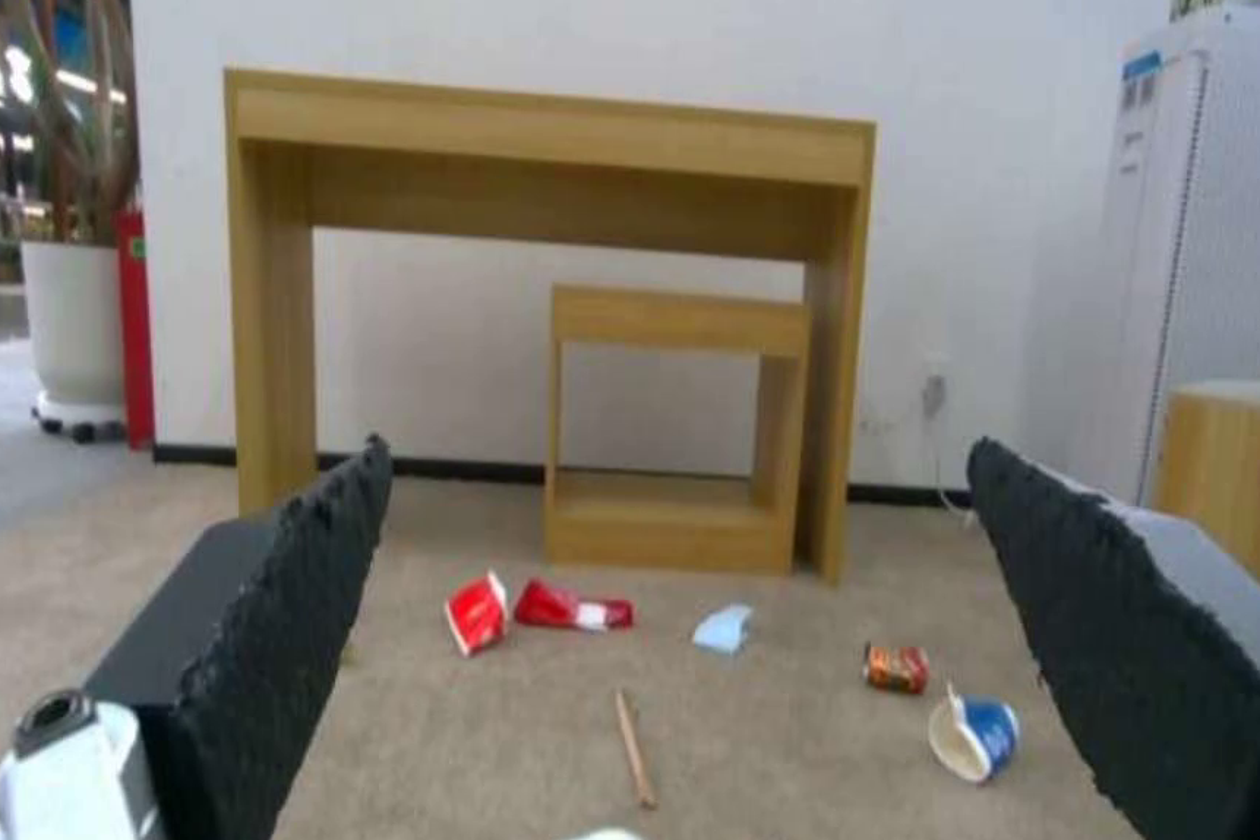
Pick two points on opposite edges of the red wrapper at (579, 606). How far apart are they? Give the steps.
Physical span ≈ 21.2 cm
Edge pixels: (518, 600), (631, 611)
Span in pixels = √((631 - 518)² + (611 - 600)²) = 114 px
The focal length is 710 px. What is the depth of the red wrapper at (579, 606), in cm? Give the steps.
Depth = focal length × physical span / span in pixels = 710 × 21.2 / 114 = 132.0 cm
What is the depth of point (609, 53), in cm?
198.7
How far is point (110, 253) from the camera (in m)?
2.189
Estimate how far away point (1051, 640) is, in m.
0.104
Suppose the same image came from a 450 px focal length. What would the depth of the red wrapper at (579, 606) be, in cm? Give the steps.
Depth = focal length × physical span / span in pixels = 450 × 21.2 / 114 = 83.7 cm
